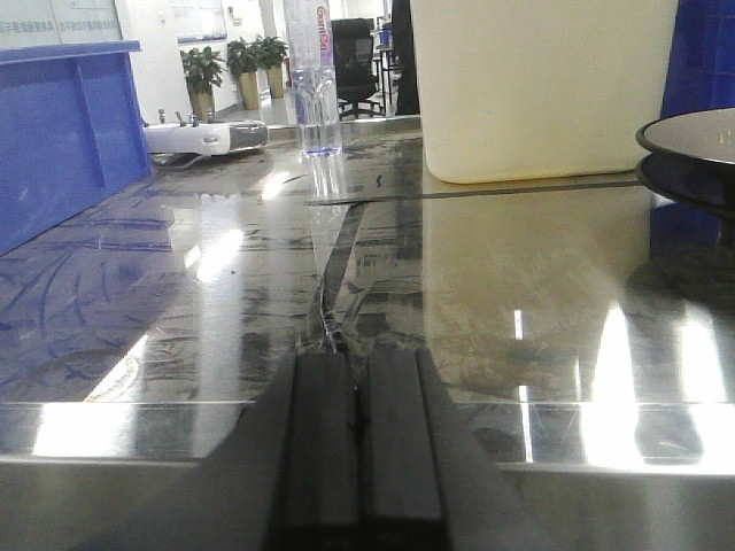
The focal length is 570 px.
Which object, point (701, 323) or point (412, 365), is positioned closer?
point (412, 365)

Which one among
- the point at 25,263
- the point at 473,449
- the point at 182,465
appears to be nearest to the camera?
the point at 473,449

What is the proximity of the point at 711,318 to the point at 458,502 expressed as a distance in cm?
29.0

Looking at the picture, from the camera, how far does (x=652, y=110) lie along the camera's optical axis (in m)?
0.54

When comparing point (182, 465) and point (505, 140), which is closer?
point (182, 465)

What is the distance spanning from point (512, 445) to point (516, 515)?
0.15 m

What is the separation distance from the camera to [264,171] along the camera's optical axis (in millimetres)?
721

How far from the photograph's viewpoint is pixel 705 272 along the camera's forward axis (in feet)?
1.15

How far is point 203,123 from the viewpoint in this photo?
0.77 meters

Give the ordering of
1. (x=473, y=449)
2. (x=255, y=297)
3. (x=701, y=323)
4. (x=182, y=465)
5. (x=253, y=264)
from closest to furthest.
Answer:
1. (x=473, y=449)
2. (x=182, y=465)
3. (x=701, y=323)
4. (x=255, y=297)
5. (x=253, y=264)

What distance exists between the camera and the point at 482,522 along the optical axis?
0.218ft

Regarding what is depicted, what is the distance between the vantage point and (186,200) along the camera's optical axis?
625 mm

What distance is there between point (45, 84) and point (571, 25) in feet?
1.61

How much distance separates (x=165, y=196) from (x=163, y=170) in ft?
0.46

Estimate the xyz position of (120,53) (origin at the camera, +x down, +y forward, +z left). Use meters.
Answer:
(-0.230, 0.665, 0.273)

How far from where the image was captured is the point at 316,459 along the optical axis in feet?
0.27

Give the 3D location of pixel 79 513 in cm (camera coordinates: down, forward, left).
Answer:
(10.3, 22.1, 10.7)

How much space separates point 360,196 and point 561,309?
29.0 cm

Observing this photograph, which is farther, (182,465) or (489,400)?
(489,400)

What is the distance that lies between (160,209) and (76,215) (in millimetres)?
91

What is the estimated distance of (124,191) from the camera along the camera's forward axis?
687 millimetres

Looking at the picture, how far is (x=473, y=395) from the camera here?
259mm

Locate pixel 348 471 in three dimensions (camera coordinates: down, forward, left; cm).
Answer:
(3.1, 8.0, 0.1)
